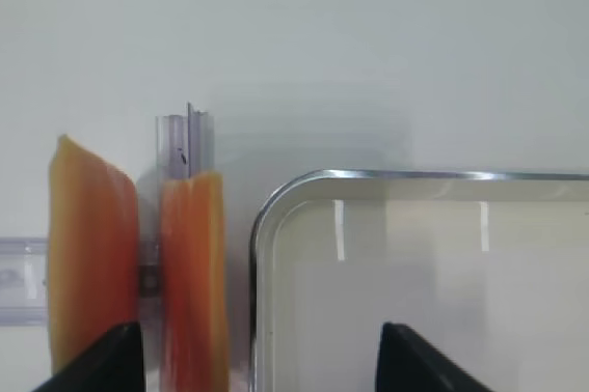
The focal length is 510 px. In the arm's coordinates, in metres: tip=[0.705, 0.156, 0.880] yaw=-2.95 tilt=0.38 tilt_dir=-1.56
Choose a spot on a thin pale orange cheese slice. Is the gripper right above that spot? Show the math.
Thin pale orange cheese slice: at (195, 372)
Where the gripper would land: (243, 294)
Error right in the picture ~ -0.016 m
Error up in the picture ~ -0.008 m
Picture right, in the arm's axes = (cos(yaw), sin(yaw)) = (cos(-2.95), sin(-2.95)) = (-0.982, -0.190)
Picture up, in the arm's axes = (-sin(yaw), cos(yaw)) = (0.190, -0.982)
Move = error right * picture right + error up * picture up = -0.016 * (-0.982, -0.190) + (-0.008) * (0.190, -0.982) = (0.014, 0.011) m
Target = tip + move = (0.705, 0.156) + (0.014, 0.011) = (0.719, 0.167) m
Distance to move = sqrt(0.014**2 + 0.011**2) = 0.018 m
Lined up (within 0.02 m)? 0.018 < 0.02, so yes
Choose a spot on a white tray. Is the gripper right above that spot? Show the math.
White tray: at (472, 258)
Where the gripper would land: (243, 294)
Error right in the picture ~ 0.097 m
Error up in the picture ~ 0.015 m
Picture right, in the arm's axes = (cos(yaw), sin(yaw)) = (cos(-2.95), sin(-2.95)) = (-0.982, -0.190)
Picture up, in the arm's axes = (-sin(yaw), cos(yaw)) = (0.190, -0.982)
Move = error right * picture right + error up * picture up = 0.097 * (-0.982, -0.190) + 0.015 * (0.190, -0.982) = (-0.092, -0.033) m
Target = tip + move = (0.705, 0.156) + (-0.092, -0.033) = (0.613, 0.123) m
Distance to move = sqrt((-0.092)**2 + (-0.033)**2) = 0.098 m
Lined up (within 0.02 m)? 0.098 >= 0.02, so no
